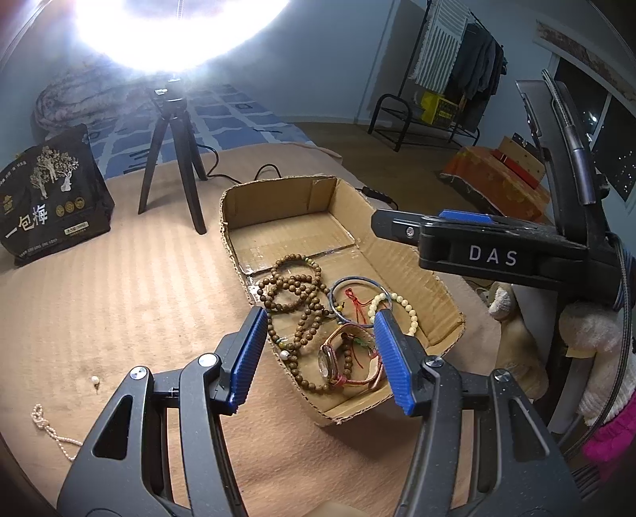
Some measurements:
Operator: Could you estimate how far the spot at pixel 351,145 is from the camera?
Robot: 152.2 cm
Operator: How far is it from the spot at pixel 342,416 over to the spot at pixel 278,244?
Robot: 21.6 cm
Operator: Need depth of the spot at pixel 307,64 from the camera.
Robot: 136.0 cm
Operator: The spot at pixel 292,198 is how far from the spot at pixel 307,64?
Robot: 161.5 cm
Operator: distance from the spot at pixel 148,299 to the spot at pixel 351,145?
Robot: 156.0 cm
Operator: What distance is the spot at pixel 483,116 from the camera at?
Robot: 201.8 cm
